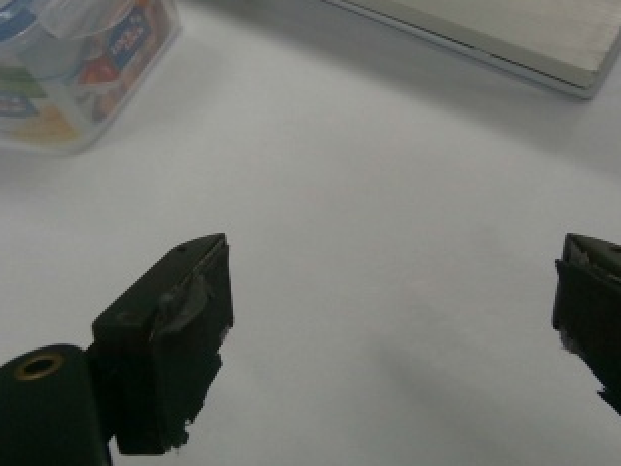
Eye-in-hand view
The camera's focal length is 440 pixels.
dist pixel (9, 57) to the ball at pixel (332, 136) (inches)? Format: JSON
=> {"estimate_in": null}
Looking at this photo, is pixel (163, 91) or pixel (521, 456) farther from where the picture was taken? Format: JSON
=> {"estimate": "pixel (163, 91)"}
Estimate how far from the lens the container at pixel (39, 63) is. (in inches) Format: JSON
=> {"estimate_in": 7.3}
